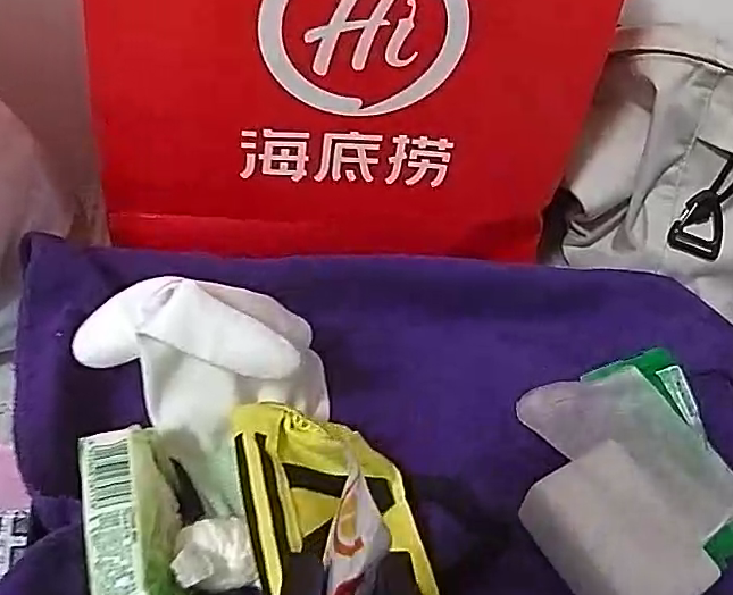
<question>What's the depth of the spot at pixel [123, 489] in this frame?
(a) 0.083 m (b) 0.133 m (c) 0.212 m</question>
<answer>c</answer>
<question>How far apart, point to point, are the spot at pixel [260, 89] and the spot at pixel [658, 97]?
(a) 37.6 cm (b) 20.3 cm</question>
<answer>b</answer>
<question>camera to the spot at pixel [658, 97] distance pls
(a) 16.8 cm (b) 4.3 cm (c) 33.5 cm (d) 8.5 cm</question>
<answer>c</answer>
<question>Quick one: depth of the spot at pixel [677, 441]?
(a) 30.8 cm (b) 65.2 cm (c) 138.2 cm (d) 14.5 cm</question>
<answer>a</answer>
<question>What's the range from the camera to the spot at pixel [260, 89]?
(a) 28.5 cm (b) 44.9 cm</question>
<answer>a</answer>
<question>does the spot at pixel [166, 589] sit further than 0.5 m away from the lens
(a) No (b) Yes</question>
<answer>a</answer>
